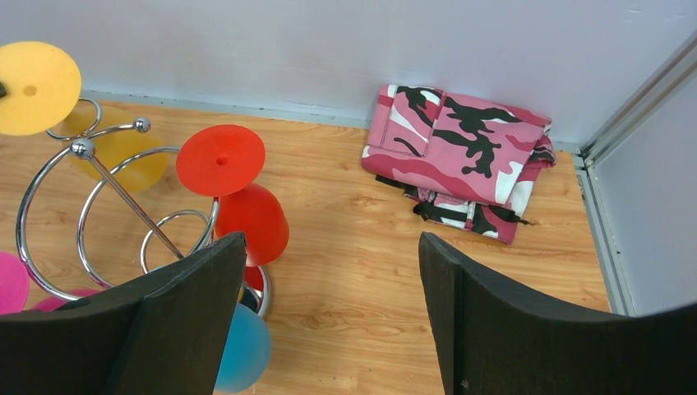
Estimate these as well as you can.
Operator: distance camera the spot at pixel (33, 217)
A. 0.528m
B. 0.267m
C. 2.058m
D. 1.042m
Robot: A. 0.528m
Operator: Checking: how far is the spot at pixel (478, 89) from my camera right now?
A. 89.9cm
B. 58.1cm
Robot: B. 58.1cm
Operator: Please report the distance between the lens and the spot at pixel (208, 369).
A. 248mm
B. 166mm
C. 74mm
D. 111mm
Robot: D. 111mm
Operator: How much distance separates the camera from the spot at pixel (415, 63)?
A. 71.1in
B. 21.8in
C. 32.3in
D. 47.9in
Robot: B. 21.8in
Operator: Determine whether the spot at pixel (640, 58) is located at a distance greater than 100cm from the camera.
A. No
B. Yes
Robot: A. No
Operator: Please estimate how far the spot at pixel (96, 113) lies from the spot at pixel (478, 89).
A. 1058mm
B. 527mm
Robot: B. 527mm
